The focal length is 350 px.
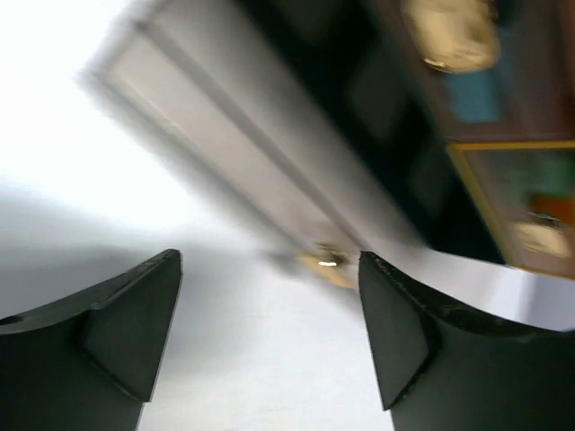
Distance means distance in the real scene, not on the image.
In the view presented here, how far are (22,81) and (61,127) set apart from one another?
0.076ft

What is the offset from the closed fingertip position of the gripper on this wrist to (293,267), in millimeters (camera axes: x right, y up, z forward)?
(15, -19, 112)

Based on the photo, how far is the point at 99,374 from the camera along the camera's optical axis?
0.086m

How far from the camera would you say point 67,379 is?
0.240 feet

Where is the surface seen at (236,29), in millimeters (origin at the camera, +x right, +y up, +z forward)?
(-27, 115, 212)

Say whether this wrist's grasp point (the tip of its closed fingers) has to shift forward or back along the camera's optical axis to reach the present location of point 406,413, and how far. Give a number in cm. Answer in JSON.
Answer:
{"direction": "back", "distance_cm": 5.6}

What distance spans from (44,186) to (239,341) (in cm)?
15.1

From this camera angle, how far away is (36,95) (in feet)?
0.519

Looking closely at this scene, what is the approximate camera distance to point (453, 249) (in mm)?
350

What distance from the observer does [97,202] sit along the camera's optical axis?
0.585ft

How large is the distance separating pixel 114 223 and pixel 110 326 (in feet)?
0.349

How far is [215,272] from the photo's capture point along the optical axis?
224 mm

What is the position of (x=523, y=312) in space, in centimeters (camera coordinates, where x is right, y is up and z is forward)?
(39.5, -15.2, 56.8)

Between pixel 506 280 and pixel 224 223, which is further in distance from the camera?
pixel 506 280

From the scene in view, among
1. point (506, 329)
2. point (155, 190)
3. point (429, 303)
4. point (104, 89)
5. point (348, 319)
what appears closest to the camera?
point (506, 329)

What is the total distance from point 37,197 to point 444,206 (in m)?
0.357

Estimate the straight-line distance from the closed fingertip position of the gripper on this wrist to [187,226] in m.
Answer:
0.079

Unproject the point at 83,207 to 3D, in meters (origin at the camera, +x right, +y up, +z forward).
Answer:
(-0.099, 0.006, 0.175)

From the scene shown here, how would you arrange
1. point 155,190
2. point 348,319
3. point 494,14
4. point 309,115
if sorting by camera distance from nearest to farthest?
point 494,14 → point 155,190 → point 309,115 → point 348,319

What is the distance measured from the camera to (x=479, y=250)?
328mm

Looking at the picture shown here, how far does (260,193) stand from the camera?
237 millimetres

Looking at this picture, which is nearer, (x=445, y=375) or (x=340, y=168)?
(x=445, y=375)

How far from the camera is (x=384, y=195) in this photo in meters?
0.316

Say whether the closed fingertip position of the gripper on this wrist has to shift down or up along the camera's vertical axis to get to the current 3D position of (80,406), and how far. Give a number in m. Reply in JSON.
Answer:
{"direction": "down", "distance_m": 0.026}

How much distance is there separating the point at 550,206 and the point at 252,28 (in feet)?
0.713

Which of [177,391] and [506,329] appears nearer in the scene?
[506,329]
